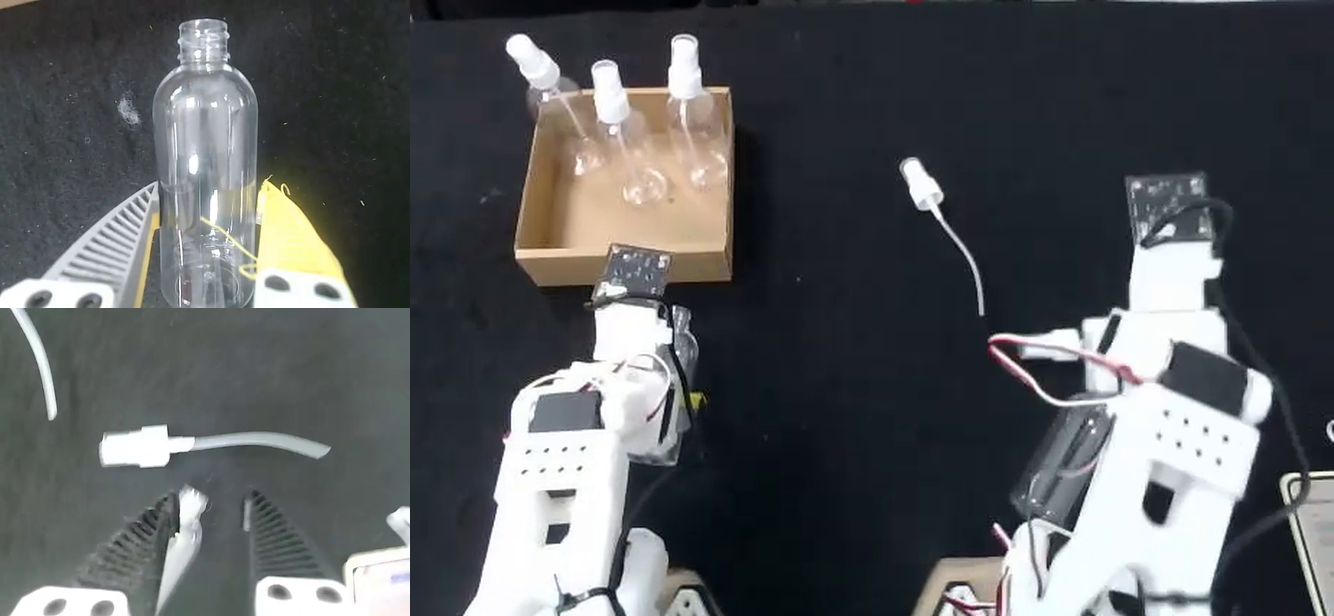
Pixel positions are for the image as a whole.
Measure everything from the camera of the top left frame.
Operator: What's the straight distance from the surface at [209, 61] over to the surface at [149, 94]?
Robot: 4.5 centimeters.
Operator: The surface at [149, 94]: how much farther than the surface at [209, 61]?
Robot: 3.4 centimeters.
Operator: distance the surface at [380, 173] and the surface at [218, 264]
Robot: 9.1 centimeters.
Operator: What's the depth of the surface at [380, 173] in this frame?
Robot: 14.3 centimeters.
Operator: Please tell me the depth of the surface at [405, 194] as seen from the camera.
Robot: 14.3 centimeters.
